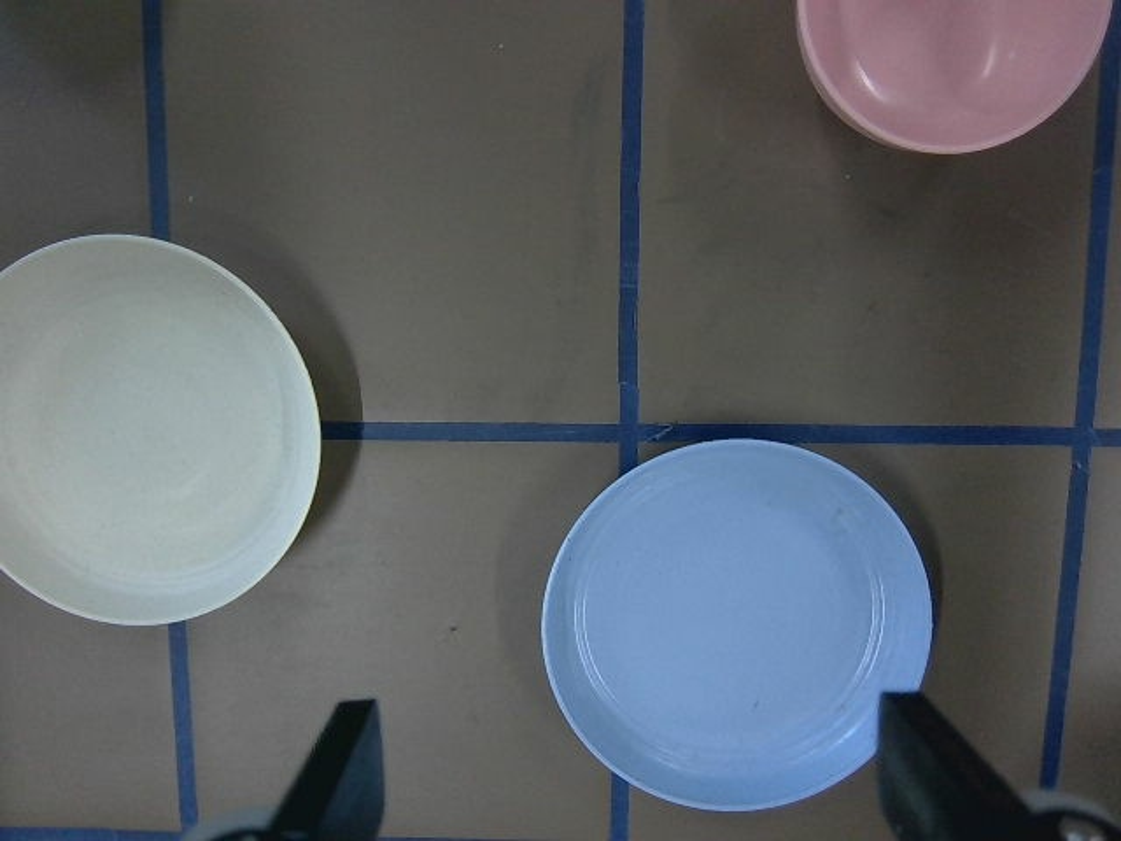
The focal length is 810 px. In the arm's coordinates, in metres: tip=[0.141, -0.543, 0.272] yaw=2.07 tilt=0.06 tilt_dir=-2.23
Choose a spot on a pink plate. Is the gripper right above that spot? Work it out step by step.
Pink plate: at (943, 77)
Where the gripper would land: (600, 503)
Offset right in the picture ≈ 0.172 m
Offset up in the picture ≈ 0.206 m
Picture right, in the arm's axes = (cos(yaw), sin(yaw)) = (cos(2.07), sin(2.07)) = (-0.479, 0.878)
Picture up, in the arm's axes = (-sin(yaw), cos(yaw)) = (-0.878, -0.479)
Move = offset right × picture right + offset up × picture up = 0.172 × (-0.479, 0.878) + 0.206 × (-0.878, -0.479) = (-0.263, 0.052) m
Target = tip + move = (0.141, -0.543) + (-0.263, 0.052) = (-0.122, -0.491) m
Distance to move = √((-0.263)² + 0.052²) = 0.268 m
Lined up (within 0.02 m)? 0.268 ≥ 0.02, so no
